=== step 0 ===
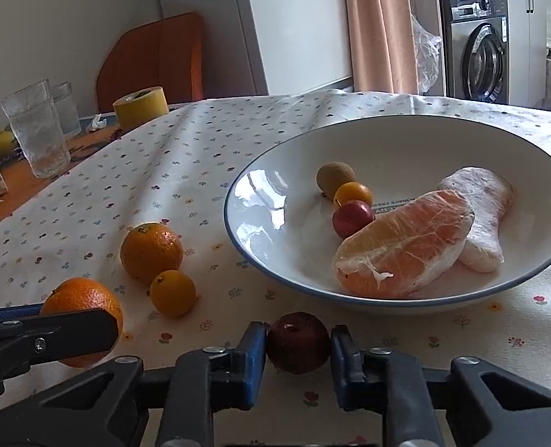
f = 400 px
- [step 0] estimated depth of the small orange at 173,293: 21 cm
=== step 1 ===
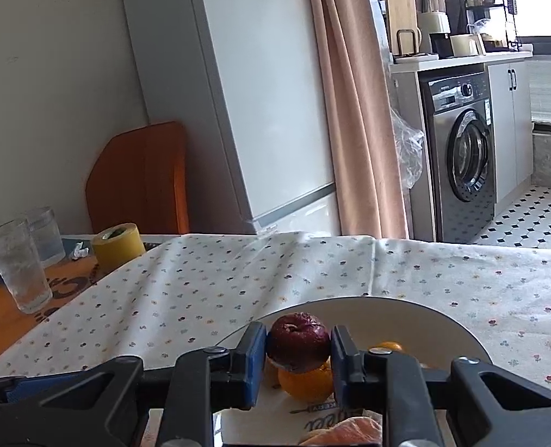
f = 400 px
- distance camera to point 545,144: 217 cm
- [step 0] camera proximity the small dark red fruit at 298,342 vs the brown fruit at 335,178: the small dark red fruit
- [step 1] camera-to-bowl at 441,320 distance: 27 cm
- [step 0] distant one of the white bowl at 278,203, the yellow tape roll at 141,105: the yellow tape roll
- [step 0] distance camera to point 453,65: 146 cm
